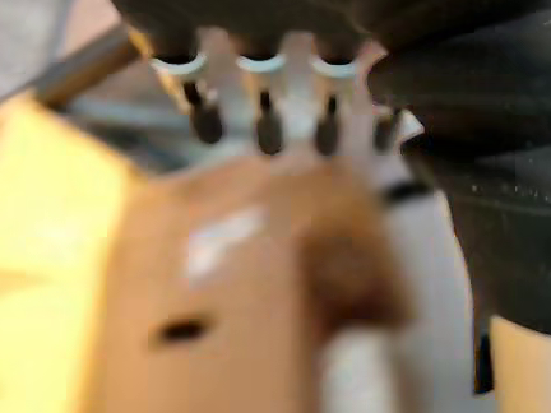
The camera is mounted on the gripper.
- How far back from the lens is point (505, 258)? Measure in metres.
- 0.065 metres
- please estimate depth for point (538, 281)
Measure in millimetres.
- 62 millimetres
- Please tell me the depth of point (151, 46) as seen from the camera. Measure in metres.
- 0.106 metres
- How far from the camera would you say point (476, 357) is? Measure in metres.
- 0.083 metres
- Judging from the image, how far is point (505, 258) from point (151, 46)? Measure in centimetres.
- 9.8 centimetres
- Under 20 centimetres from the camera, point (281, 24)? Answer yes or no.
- yes
